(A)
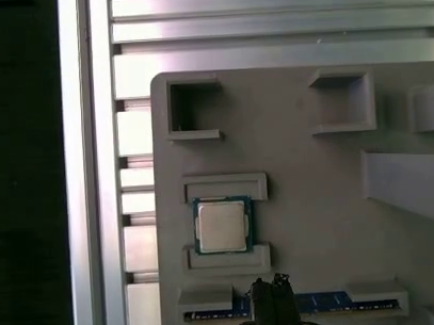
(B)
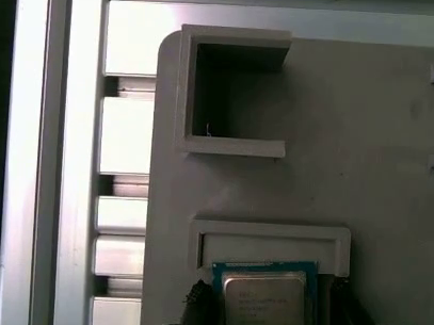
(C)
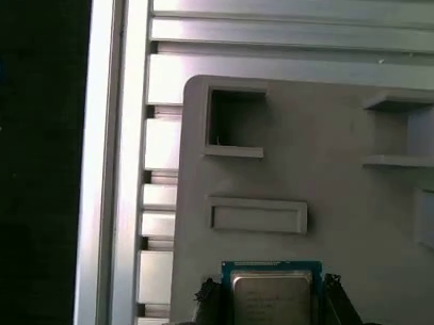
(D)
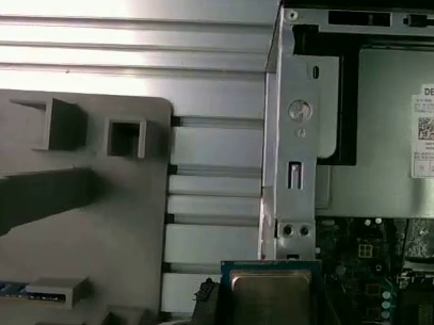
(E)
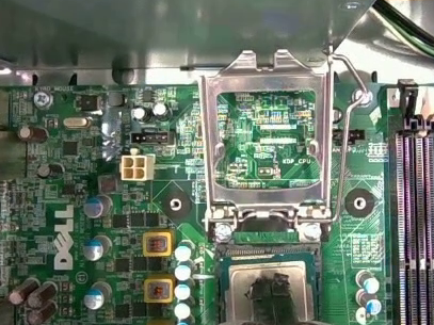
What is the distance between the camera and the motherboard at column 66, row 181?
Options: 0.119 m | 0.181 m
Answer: 0.181 m
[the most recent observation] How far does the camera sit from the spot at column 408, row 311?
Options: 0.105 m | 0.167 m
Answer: 0.167 m
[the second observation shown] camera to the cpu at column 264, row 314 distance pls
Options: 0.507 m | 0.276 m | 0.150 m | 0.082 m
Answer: 0.150 m
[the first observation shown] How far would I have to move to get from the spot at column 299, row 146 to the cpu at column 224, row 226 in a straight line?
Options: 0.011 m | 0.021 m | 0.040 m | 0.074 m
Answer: 0.074 m
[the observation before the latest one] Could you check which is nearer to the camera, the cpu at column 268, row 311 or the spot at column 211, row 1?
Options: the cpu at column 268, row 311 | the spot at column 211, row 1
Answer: the cpu at column 268, row 311
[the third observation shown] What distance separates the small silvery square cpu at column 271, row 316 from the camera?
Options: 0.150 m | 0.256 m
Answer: 0.150 m
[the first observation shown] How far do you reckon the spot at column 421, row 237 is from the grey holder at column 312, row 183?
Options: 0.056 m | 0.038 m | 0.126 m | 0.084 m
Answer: 0.084 m
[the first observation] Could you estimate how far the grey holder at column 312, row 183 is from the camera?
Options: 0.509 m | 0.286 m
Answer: 0.286 m
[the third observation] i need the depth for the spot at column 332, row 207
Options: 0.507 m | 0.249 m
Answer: 0.249 m
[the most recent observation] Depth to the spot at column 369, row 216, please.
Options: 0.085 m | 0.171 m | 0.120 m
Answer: 0.171 m
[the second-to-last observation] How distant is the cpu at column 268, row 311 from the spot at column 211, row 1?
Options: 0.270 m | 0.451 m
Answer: 0.270 m
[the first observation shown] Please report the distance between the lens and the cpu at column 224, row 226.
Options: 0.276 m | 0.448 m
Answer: 0.276 m
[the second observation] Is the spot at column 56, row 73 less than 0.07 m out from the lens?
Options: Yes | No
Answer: No
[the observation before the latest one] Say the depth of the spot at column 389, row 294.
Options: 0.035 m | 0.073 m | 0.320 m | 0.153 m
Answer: 0.320 m
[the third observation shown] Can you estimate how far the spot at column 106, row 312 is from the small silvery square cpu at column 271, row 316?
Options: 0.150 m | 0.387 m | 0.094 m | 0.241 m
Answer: 0.150 m
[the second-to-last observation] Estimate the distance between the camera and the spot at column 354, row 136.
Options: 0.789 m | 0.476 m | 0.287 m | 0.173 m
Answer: 0.173 m
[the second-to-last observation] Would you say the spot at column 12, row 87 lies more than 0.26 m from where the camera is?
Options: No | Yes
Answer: Yes
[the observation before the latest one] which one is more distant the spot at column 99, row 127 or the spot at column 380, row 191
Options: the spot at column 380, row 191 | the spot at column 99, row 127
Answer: the spot at column 99, row 127
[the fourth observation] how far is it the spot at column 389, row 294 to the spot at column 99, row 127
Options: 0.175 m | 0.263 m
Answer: 0.263 m
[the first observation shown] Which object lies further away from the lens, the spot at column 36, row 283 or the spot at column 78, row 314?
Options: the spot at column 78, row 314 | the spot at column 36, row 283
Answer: the spot at column 36, row 283
